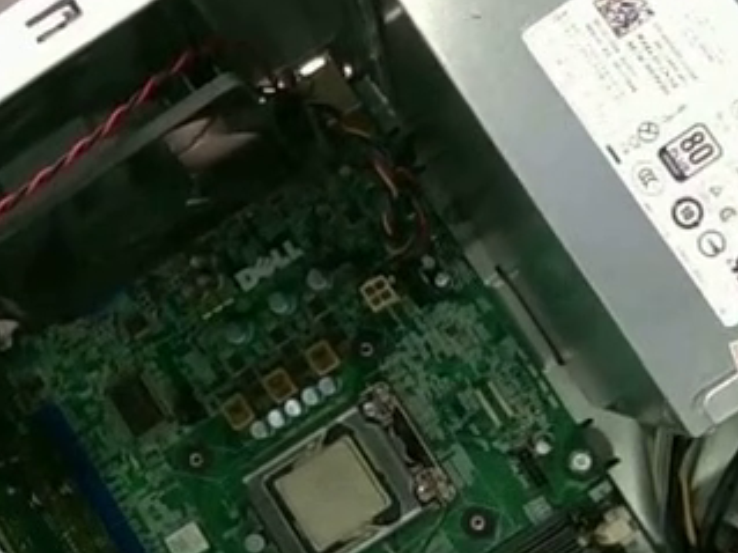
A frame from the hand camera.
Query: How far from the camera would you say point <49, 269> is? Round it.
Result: 26 cm
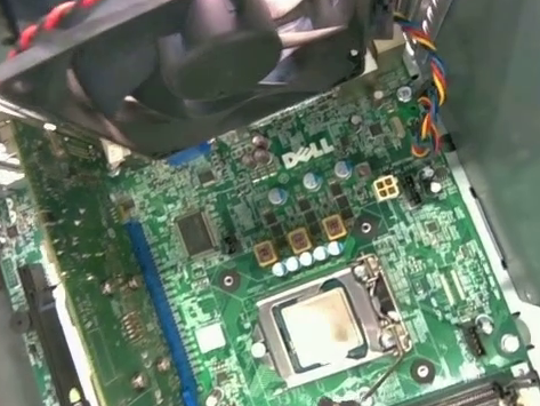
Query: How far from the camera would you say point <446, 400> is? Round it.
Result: 21 cm
